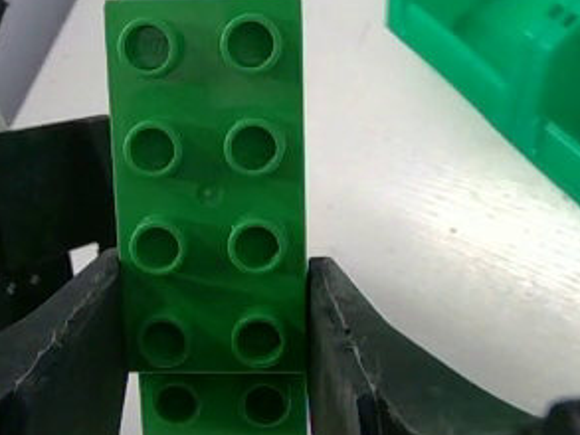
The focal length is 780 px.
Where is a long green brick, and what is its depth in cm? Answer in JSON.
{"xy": [202, 68], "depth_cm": 13.0}
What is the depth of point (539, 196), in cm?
40.2
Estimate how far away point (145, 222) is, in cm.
13.4
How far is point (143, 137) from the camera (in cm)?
13.2
